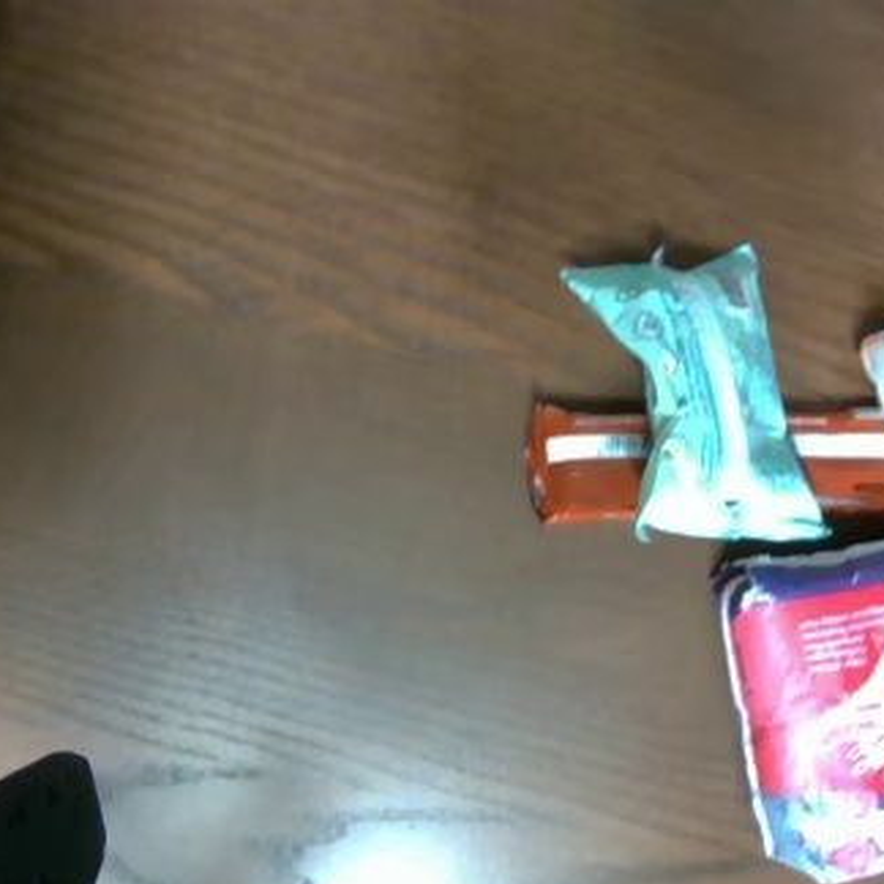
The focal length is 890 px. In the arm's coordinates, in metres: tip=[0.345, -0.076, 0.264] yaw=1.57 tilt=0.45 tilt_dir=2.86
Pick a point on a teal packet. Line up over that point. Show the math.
Teal packet: at (724, 481)
Going straight down, the gripper lands at: (424, 555)
Error right in the picture ≈ 0.104 m
Error up in the picture ≈ 0.033 m
Picture right, in the arm's axes = (cos(yaw), sin(yaw)) = (cos(1.57), sin(1.57)) = (0.001, 1.000)
Picture up, in the arm's axes = (-sin(yaw), cos(yaw)) = (-1.000, 0.001)
Move = error right · picture right + error up · picture up = 0.104 · (0.001, 1.000) + 0.033 · (-1.000, 0.001) = (-0.033, 0.104) m
Goal = tip + move = (0.345, -0.076) + (-0.033, 0.104) = (0.312, 0.028) m
Distance to move = √((-0.033)² + 0.104²) = 0.109 m
Lined up to begin with (within 0.02 m)? 0.109 ≥ 0.02, so no
